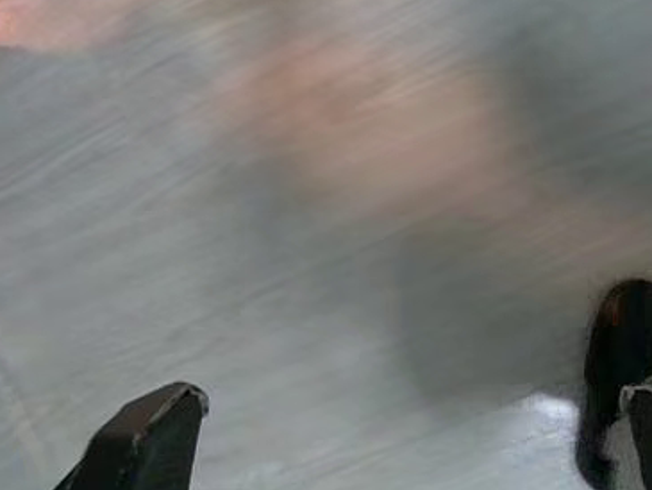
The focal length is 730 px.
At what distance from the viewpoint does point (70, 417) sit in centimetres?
72.4

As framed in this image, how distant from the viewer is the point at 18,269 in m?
0.722

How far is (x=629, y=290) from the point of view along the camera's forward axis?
61.1 cm

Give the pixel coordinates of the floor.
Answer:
(376,138)

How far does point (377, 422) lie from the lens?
0.671 metres

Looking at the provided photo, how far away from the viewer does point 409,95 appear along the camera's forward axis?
65.2cm

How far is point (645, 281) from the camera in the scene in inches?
24.25

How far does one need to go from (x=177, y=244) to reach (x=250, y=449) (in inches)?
8.16

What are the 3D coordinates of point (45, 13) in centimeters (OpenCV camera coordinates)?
(-26.0, -21.4, 70.7)

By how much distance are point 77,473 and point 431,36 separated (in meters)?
0.615

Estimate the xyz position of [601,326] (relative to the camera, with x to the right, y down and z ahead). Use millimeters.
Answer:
(240, 71, 622)

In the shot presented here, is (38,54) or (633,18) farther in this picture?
(38,54)

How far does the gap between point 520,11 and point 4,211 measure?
51.3 centimetres

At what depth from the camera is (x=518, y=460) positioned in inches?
25.49

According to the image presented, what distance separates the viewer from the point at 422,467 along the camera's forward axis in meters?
0.665

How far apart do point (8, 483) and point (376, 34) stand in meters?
0.571
